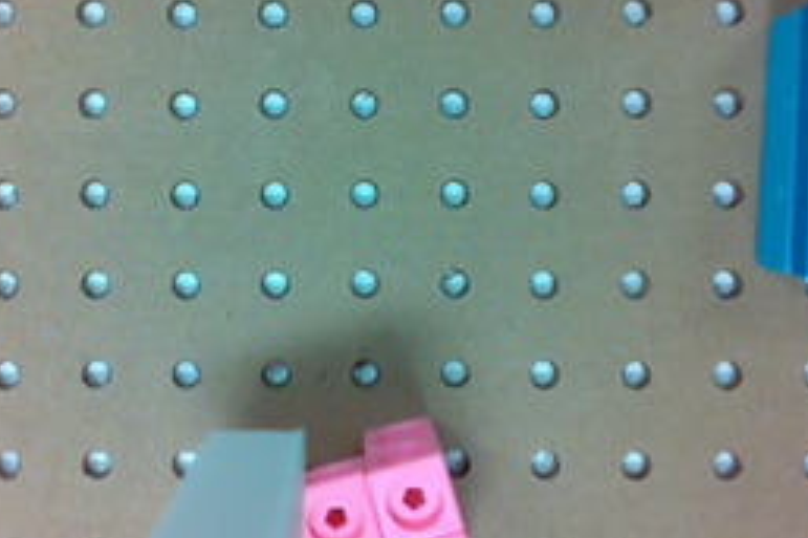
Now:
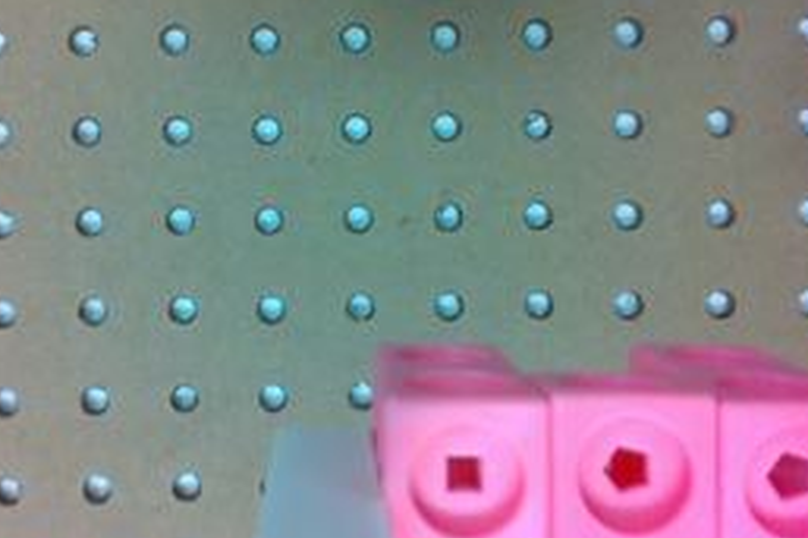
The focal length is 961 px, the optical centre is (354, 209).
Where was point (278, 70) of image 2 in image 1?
[197, 225]
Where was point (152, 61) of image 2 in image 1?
[72, 215]
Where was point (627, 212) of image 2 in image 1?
[543, 370]
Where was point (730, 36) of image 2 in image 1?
[645, 199]
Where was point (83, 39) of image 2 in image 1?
[3, 192]
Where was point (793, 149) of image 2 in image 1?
[708, 311]
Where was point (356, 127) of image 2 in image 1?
[275, 281]
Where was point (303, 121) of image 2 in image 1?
[222, 275]
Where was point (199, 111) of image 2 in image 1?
[118, 264]
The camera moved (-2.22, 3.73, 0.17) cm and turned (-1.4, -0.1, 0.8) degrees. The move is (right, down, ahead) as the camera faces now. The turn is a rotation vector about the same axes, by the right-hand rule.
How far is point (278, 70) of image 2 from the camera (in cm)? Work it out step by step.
In image 1: (197, 225)
Lens distortion: small
Corrected for the turn = (197, 225) rotated by (1.4, 0.1, -0.8) degrees = (199, 204)
Parallax in y = 204 − 70 = 134 px
Pixels from centre = 204 − 209 = -5 px
Depth = (focal length × move down − pixels from centre × move ahead) / parallax = (961 × 3.73 − (-5) × 0.17) / 134 = (3584.53 − (-0.85)) / 134 = 3585.38 / 134 = 26.8 cm
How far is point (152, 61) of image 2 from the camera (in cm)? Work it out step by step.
In image 1: (72, 215)
Lens distortion: small
Corrected for the turn = (72, 215) rotated by (1.4, 0.1, -0.8) degrees = (74, 195)
Parallax in y = 195 − 61 = 134 px
Pixels from centre = 195 − 209 = -14 px
Depth = (focal length × move down − pixels from centre × move ahead) / parallax = (961 × 3.73 − (-14) × 0.17) / 134 = (3584.53 − (-2.38)) / 134 = 3586.91 / 134 = 26.8 cm
